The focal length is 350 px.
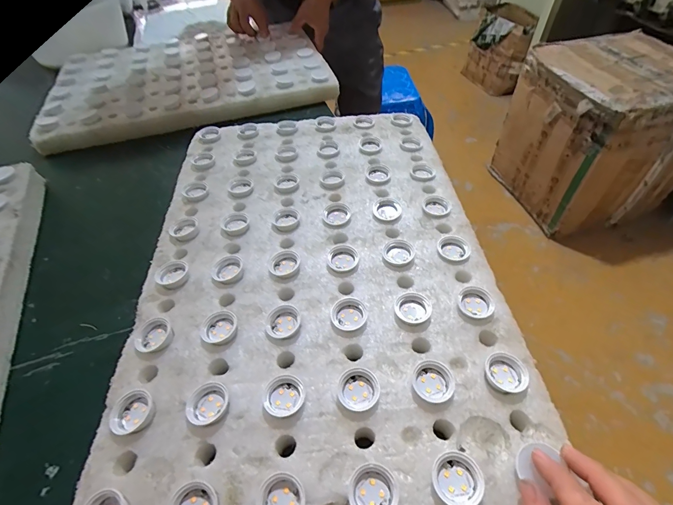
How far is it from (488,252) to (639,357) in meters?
0.566

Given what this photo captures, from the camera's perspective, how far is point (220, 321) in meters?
0.347

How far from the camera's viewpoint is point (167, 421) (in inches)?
11.42

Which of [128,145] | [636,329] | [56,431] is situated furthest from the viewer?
[636,329]

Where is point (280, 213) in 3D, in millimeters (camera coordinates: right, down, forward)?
(-70, -49, 441)

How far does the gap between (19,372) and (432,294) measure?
1.415 feet

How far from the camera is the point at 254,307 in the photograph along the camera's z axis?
355 mm

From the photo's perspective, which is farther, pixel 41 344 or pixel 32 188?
pixel 32 188

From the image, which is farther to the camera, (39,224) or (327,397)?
(39,224)

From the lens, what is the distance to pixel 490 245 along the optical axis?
4.670ft

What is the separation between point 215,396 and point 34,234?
40.3cm

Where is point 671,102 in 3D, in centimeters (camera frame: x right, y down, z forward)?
(100.1, -44.7, 105.7)

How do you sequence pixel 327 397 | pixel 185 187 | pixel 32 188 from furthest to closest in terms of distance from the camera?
pixel 32 188 → pixel 185 187 → pixel 327 397

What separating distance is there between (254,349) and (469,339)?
0.197m

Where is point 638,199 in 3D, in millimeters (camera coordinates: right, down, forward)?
(1149, -201, 1343)

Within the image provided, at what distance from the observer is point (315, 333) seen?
335 millimetres

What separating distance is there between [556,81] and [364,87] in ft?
2.476

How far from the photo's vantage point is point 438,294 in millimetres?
355

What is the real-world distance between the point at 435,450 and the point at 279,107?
2.092 feet

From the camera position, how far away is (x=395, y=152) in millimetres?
524

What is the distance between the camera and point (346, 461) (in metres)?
0.265

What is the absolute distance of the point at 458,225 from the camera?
417 millimetres

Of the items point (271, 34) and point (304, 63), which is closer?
point (304, 63)
